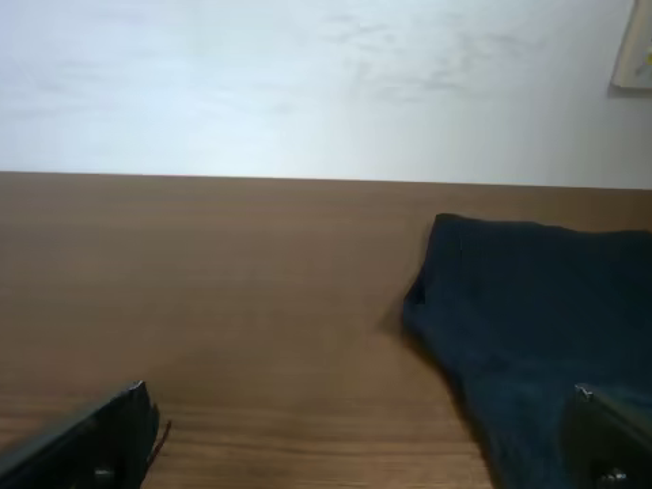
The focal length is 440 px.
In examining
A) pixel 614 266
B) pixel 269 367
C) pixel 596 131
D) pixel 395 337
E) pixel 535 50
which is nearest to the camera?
pixel 269 367

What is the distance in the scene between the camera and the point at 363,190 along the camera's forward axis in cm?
59.3

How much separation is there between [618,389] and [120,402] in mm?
316

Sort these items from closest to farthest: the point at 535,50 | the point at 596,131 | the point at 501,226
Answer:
the point at 501,226
the point at 535,50
the point at 596,131

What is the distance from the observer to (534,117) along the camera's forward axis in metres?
0.568

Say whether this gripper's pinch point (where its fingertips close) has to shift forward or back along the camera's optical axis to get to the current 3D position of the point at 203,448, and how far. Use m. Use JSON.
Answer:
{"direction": "forward", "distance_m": 0.177}

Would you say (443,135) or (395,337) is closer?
(395,337)

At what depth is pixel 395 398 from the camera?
0.985ft

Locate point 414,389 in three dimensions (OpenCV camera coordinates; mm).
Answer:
(63, 102, 307)

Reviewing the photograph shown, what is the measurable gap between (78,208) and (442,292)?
44.5 cm

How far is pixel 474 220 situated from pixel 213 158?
35.9 cm

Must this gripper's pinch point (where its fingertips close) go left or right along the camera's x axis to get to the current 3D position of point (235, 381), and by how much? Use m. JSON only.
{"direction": "left", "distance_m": 0.070}

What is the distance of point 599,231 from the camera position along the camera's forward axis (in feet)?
1.646

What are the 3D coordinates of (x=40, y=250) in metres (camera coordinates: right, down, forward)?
(-0.292, 0.006, 0.469)

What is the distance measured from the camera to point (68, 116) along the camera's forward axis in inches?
23.53

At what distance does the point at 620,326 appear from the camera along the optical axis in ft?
1.128

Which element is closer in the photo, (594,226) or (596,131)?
(594,226)

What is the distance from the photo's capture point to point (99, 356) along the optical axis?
13.38 inches

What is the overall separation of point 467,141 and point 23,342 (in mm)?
532

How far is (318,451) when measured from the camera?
10.56 inches

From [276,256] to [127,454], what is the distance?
0.368 meters

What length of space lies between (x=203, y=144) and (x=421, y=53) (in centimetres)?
31.0

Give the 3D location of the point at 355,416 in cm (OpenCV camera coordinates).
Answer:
(2.0, 11.3, 28.8)

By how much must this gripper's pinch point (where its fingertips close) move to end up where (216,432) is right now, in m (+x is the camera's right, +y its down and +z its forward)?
(-0.075, 0.084, 0.187)

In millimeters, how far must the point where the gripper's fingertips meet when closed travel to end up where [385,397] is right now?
221

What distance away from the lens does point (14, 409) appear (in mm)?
301

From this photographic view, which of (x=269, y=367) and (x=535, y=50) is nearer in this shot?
(x=269, y=367)
